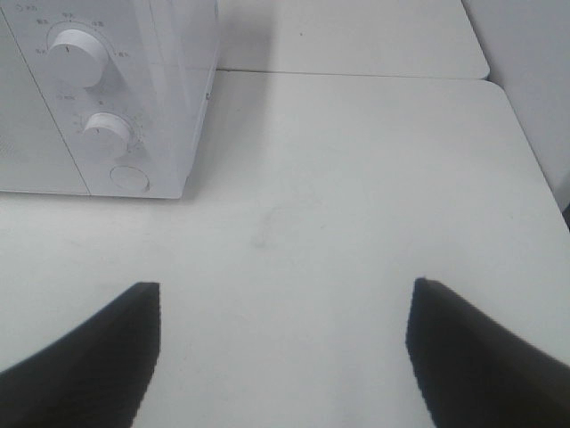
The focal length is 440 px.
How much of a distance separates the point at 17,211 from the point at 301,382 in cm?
32.7

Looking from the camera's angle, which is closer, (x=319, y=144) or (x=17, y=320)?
(x=17, y=320)

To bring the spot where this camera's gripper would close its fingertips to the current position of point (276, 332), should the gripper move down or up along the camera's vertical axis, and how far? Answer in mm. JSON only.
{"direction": "down", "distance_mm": 82}

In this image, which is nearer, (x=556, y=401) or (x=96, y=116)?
(x=556, y=401)

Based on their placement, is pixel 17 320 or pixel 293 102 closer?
pixel 17 320

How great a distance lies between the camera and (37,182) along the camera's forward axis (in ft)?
1.42

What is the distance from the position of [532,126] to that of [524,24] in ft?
0.43

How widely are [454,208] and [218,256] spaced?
0.824 feet

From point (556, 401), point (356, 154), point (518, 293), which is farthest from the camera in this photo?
point (356, 154)

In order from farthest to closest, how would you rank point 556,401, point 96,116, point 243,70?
point 243,70, point 96,116, point 556,401

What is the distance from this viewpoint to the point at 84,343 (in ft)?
0.28

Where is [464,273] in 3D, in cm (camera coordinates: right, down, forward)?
(16.8, 7.1, 42.1)

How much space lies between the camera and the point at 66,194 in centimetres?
46.7

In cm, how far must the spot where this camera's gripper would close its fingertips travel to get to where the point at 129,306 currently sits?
4.1

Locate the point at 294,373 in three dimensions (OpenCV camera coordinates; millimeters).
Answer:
(7, 139, 355)

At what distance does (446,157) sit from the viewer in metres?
0.52

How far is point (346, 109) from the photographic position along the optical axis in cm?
56.6

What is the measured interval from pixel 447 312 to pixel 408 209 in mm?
384

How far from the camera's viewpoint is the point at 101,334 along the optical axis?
0.09m

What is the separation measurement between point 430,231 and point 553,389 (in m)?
0.40

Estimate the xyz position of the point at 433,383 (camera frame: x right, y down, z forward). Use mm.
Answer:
(35, 44, 105)

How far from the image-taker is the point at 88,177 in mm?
423

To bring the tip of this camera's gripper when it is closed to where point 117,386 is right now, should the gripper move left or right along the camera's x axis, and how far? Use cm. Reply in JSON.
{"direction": "left", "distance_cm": 3.4}

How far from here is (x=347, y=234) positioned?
446 millimetres

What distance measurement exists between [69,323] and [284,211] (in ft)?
0.72

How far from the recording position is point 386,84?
602 mm

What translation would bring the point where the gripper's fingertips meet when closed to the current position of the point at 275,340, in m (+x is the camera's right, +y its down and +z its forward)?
(-0.008, 0.088, 0.252)
